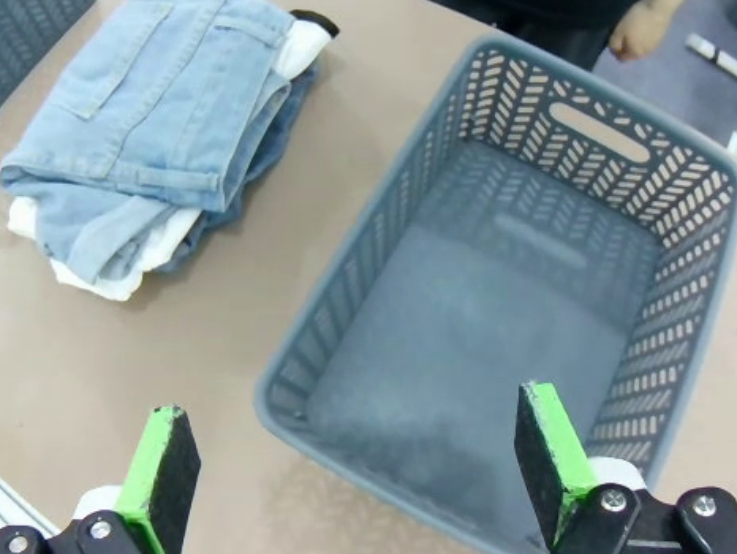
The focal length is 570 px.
Next, the distance between the spot at <492, 206> and the spot at <173, 250>. (Unit: mm)
255 millimetres
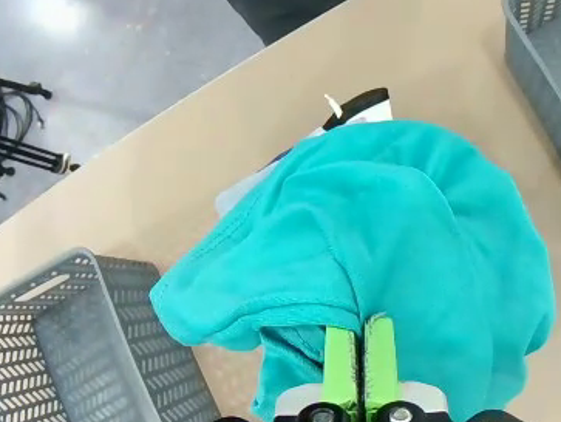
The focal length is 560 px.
Next, the distance between the spot at <484, 119> and the spot at <399, 62>. (Unit: mm)
108 millimetres
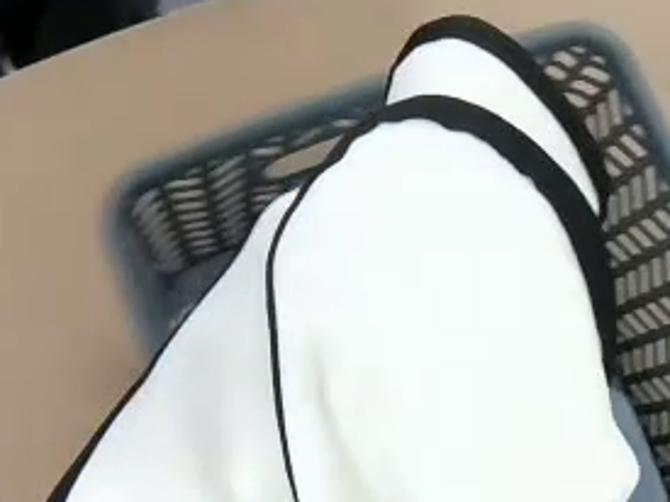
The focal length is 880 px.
Next, the distance between the spot at <315, 110> and the spot at <20, 118>. (Unit: mm)
197 millimetres
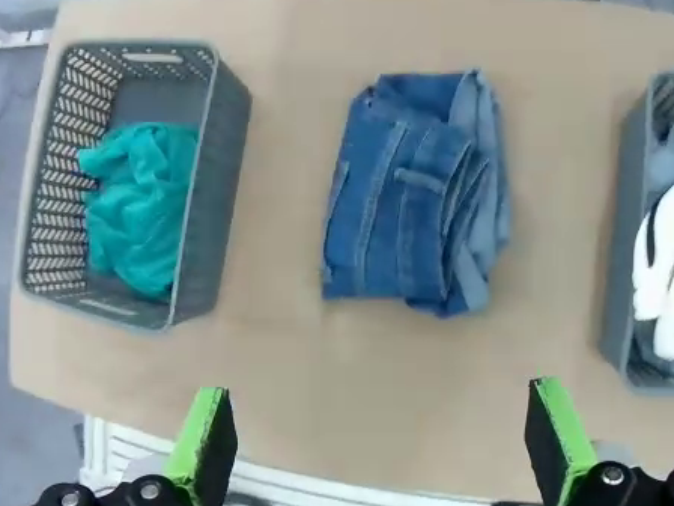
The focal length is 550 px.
Next, the distance between the spot at <2, 149> and the spot at <662, 56>. (Unit: mm)
2089 millimetres
